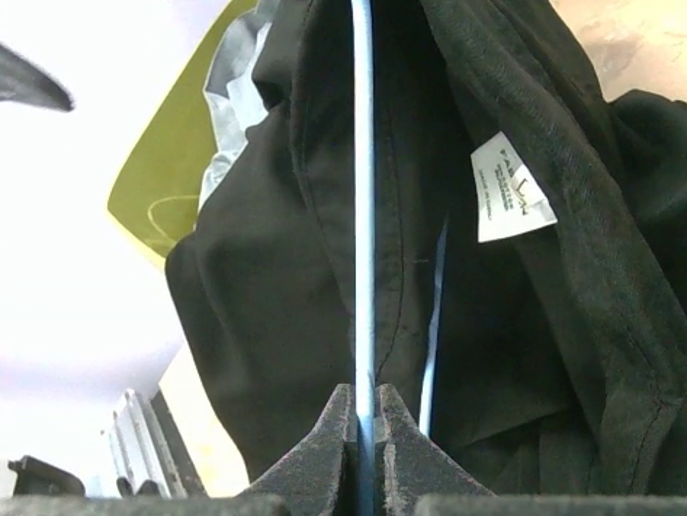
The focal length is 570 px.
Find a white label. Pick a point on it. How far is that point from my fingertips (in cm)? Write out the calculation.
Where the fingertips would meet: pixel (367, 397), depth ≈ 15.0 cm
White label: pixel (507, 191), depth ≈ 17.5 cm
Forward = object depth − fingertip depth = 17.5 − 15.0 = 2.5 cm
Right of the fingertips ≈ 4.3 cm
Down from the fingertips ≈ -6.0 cm
Straight-line distance = √(forward² + right² + down²) = √(2.5² + 4.3² + (-6.0)²) = 7.8 cm
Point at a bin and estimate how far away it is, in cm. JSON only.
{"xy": [180, 169], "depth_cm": 62.5}
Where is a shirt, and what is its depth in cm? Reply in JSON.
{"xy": [594, 314], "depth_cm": 16.1}
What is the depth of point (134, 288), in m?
0.692
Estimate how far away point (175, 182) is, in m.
0.622
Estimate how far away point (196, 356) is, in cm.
31.5
